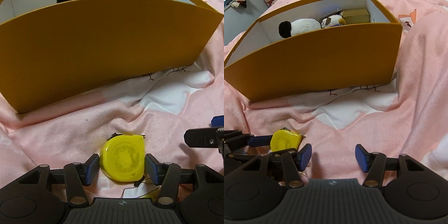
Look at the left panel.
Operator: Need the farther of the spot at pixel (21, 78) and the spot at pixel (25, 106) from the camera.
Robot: the spot at pixel (25, 106)
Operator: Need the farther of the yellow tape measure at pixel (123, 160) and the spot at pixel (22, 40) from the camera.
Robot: the yellow tape measure at pixel (123, 160)
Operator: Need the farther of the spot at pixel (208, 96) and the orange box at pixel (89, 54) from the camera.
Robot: the spot at pixel (208, 96)
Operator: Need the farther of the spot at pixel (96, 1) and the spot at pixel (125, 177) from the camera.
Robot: the spot at pixel (125, 177)
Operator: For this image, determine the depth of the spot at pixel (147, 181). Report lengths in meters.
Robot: approx. 0.141 m
